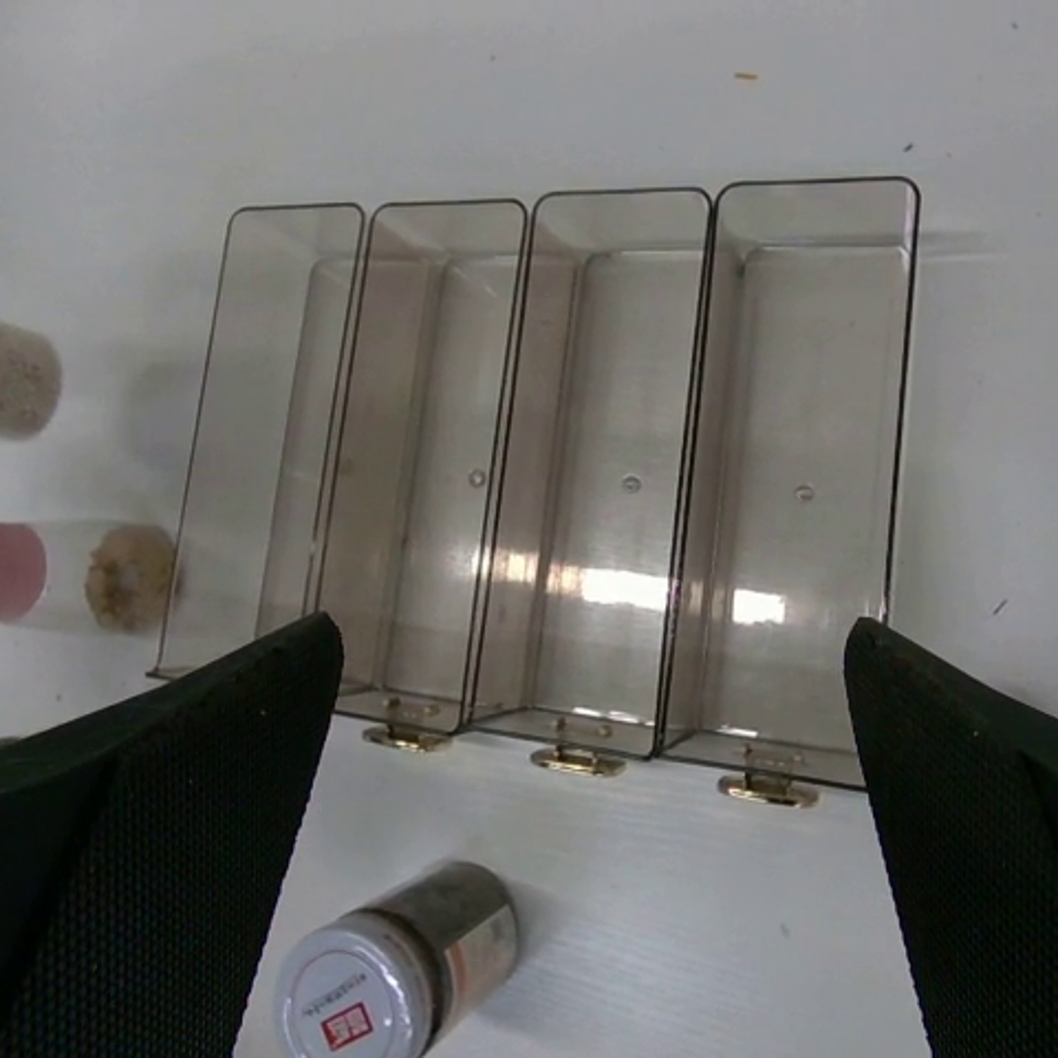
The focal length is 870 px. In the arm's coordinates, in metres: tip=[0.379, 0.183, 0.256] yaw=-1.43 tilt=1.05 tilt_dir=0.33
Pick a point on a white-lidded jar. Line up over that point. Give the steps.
White-lidded jar: pixel (391, 975)
Going straight down, the gripper lands at: (787, 643)
Offset right in the image ≈ -0.131 m
Offset up in the image ≈ -0.121 m
Image right, in the arm's axes = (cos(yaw), sin(yaw)) = (cos(-1.43), sin(-1.43)) = (0.140, -0.990)
Image up, in the arm's axes = (-sin(yaw), cos(yaw)) = (0.990, 0.140)
Move = offset right × image right + offset up × image up = -0.131 × (0.140, -0.990) + (-0.121) × (0.990, 0.140) = (-0.138, 0.113) m
Target = tip + move = (0.379, 0.183) + (-0.138, 0.113) = (0.241, 0.296) m
Length of the move = √((-0.138)² + 0.113²) = 0.178 m
Lined up before moving (within 0.02 m)? 0.178 ≥ 0.02, so no
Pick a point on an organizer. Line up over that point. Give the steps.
Organizer: pixel (571, 452)
Going straight down, the gripper lands at: (787, 643)
Offset right in the image ≈ -0.098 m
Offset up in the image ≈ 0.090 m
Image right, in the arm's axes = (cos(yaw), sin(yaw)) = (cos(-1.43), sin(-1.43)) = (0.140, -0.990)
Image up, in the arm's axes = (-sin(yaw), cos(yaw)) = (0.990, 0.140)
Move = offset right × image right + offset up × image up = -0.098 × (0.140, -0.990) + 0.090 × (0.990, 0.140) = (0.075, 0.110) m
Target = tip + move = (0.379, 0.183) + (0.075, 0.110) = (0.454, 0.293) m
Length of the move = √(0.075² + 0.110²) = 0.133 m
Lined up before moving (within 0.02 m)? 0.133 ≥ 0.02, so no
